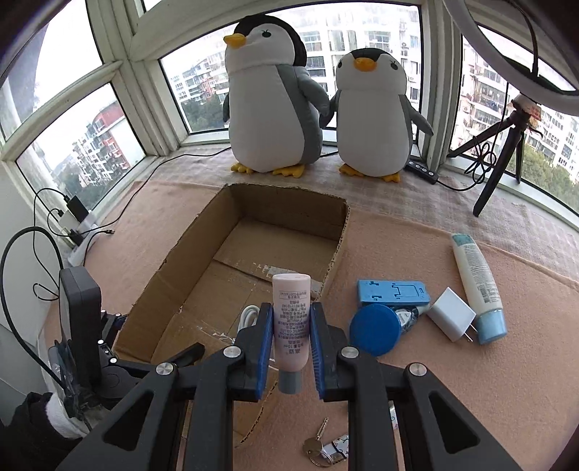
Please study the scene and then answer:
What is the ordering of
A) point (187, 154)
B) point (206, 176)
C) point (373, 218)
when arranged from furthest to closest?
point (187, 154) → point (206, 176) → point (373, 218)

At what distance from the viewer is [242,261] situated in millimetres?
271

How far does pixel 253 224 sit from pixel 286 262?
8.2cm

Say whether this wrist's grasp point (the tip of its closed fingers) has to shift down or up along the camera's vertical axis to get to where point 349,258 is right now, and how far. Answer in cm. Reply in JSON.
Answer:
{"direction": "up", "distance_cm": 2.8}

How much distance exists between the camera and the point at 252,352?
8.2cm

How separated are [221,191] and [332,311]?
0.20 m

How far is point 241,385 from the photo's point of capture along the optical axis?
0.07 metres

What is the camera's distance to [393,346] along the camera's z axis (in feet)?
0.56

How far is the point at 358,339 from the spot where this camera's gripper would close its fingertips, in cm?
9.5

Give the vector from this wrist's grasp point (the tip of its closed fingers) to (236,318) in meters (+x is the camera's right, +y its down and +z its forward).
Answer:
(-0.059, 0.036, 0.101)

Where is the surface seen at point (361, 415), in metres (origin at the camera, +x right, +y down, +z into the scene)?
(0.020, 0.046, 0.048)

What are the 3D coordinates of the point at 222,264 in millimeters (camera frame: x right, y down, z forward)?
(-88, 17, 276)

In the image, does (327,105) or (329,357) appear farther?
(327,105)

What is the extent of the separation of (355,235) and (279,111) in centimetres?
22.1

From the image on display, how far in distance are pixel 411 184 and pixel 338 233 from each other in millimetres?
181

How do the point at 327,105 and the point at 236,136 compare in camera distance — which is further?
the point at 236,136

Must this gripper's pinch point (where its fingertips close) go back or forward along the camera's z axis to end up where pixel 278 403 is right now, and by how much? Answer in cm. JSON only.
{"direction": "forward", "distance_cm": 4.5}

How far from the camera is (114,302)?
0.28m

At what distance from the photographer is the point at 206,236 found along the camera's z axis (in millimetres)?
267

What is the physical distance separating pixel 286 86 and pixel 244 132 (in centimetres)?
10.9

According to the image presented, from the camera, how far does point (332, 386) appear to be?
6.5 centimetres

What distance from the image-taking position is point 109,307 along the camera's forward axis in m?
0.27

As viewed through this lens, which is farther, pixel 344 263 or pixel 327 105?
pixel 327 105

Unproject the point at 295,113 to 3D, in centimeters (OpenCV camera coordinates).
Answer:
(0.7, -21.5, 30.0)

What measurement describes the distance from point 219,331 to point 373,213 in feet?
0.80

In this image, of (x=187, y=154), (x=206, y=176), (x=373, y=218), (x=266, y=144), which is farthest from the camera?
(x=187, y=154)

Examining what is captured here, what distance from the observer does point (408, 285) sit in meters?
0.21
